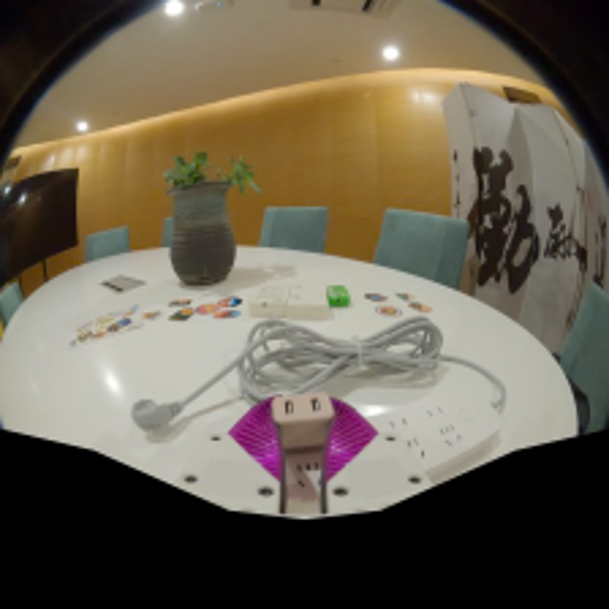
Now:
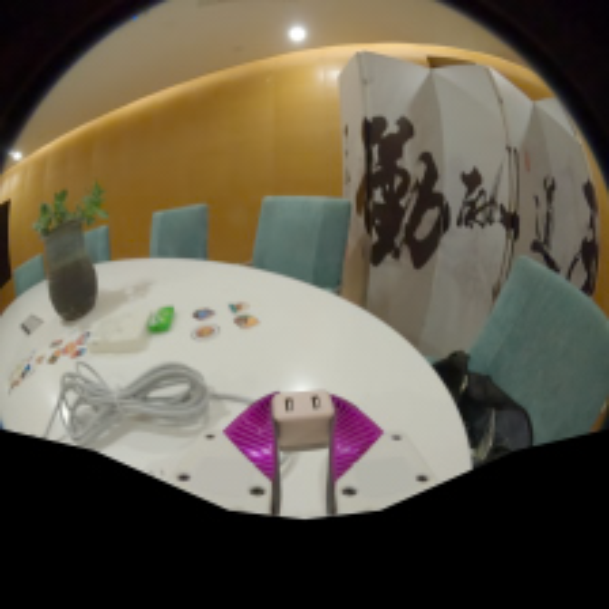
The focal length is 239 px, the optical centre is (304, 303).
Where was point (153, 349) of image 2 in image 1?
[341, 318]
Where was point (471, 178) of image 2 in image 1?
[555, 213]
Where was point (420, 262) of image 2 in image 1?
[514, 287]
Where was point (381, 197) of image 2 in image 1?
[490, 222]
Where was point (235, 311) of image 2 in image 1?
[404, 299]
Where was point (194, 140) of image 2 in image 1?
[296, 145]
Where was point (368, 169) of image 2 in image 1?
[479, 196]
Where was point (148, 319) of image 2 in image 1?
[326, 292]
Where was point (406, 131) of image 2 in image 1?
[507, 164]
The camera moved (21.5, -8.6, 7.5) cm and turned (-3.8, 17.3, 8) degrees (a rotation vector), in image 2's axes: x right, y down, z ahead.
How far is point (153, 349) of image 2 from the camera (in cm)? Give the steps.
Same point in image 1: (341, 318)
Lens distortion: too large to triangulate
Depth by eye ≈ 37.1 cm
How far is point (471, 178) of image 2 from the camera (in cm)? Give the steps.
Same point in image 1: (555, 213)
Lens distortion: too large to triangulate
Depth by eye ≈ 76.3 cm
